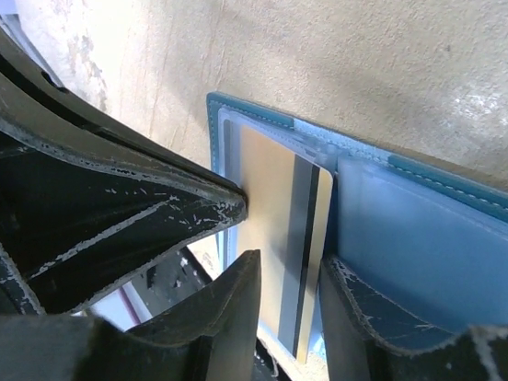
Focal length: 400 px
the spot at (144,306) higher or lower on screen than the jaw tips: lower
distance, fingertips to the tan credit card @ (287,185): 2.8 cm
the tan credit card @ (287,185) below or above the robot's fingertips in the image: above
